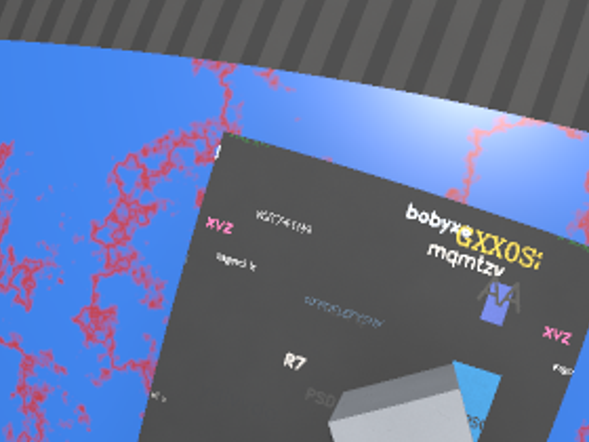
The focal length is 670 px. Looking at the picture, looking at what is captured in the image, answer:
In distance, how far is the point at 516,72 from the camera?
0.270 metres

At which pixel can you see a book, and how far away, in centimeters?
(266,386), 25.1 centimeters

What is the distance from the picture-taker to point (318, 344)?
247mm

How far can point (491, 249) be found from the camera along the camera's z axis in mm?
236

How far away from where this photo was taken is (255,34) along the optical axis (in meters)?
0.292

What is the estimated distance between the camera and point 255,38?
292mm

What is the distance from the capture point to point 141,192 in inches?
11.81
